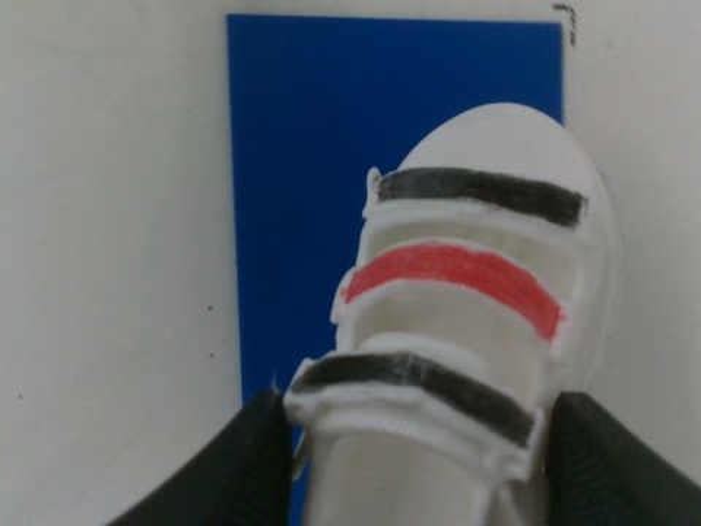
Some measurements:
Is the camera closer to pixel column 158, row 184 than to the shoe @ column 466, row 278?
No.
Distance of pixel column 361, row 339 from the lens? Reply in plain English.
Close to 108 millimeters.
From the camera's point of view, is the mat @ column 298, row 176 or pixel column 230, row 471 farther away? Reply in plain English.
The mat @ column 298, row 176 is farther.
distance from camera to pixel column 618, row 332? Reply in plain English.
About 201 millimeters from the camera.
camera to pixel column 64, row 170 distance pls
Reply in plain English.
The depth is 185 millimeters.
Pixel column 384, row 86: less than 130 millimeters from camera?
No.
